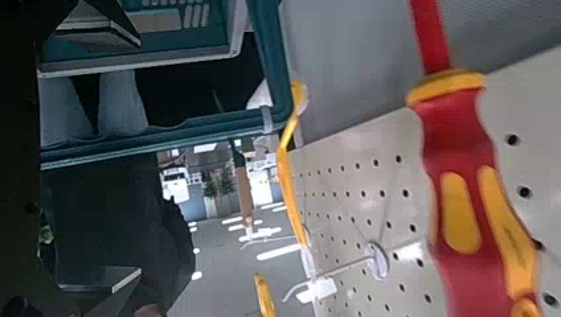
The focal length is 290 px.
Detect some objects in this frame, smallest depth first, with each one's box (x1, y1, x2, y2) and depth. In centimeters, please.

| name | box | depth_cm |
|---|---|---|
| red and yellow screwdriver | [406, 0, 540, 317] | 8.9 |
| teal plastic basket | [40, 0, 294, 169] | 16.5 |
| yellow plastic tool | [277, 79, 308, 248] | 23.0 |
| metal pegboard hook | [282, 242, 389, 302] | 28.2 |
| white pegboard | [290, 49, 561, 317] | 28.4 |
| teal plastic basket | [41, 0, 229, 69] | 30.7 |

